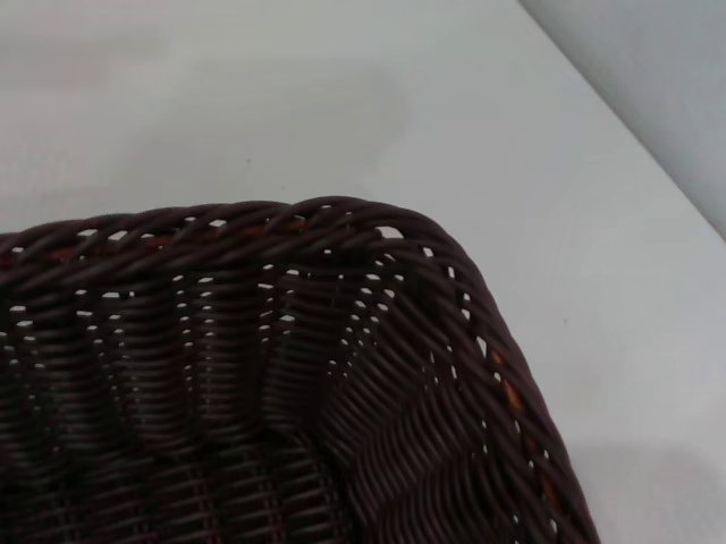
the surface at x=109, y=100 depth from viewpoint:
11.7 in.
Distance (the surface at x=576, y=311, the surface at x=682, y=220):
3.4 in.
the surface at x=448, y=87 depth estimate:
13.5 in.
